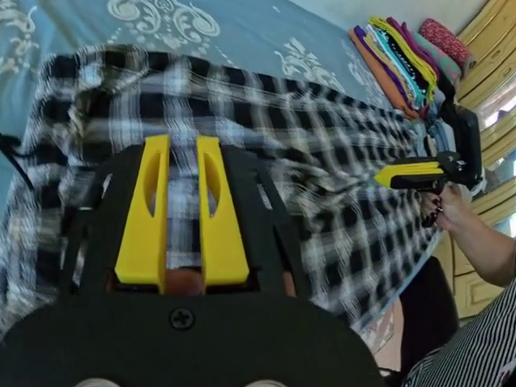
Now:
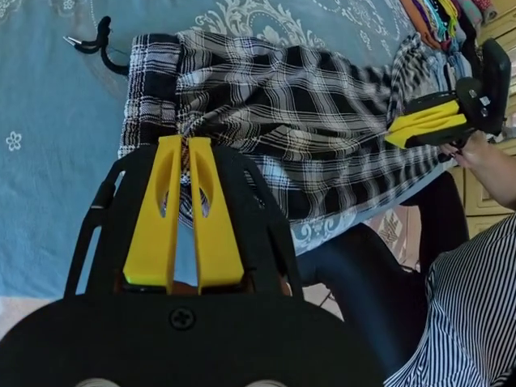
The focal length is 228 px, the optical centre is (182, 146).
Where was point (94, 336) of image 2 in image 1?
on the gripper
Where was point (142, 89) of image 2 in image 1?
moved
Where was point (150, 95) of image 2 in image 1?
moved
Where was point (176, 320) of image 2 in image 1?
on the gripper
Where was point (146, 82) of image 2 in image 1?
moved
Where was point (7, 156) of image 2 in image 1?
out of view
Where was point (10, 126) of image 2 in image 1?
out of view
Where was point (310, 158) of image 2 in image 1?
hidden
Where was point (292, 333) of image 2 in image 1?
on the gripper
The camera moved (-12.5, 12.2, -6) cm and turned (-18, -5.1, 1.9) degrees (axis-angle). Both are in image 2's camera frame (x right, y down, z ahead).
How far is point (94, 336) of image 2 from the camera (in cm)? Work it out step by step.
Match in image 1: it moves with the camera, so can't triangulate
Estimated depth ≈ 4.2 cm
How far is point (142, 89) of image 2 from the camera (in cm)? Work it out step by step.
Match in image 1: it moved, so can't triangulate
Estimated depth ≈ 28.4 cm
